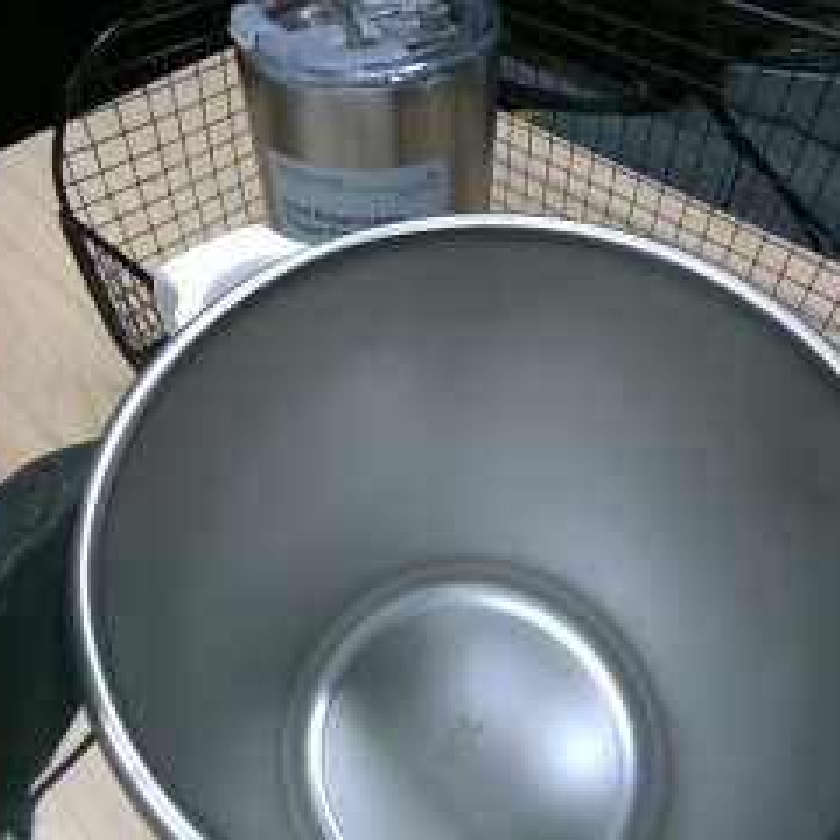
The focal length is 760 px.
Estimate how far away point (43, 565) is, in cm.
6.6
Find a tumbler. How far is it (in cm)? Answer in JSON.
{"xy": [369, 120], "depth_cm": 22.7}
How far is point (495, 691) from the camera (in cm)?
10.2
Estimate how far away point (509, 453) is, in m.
0.101
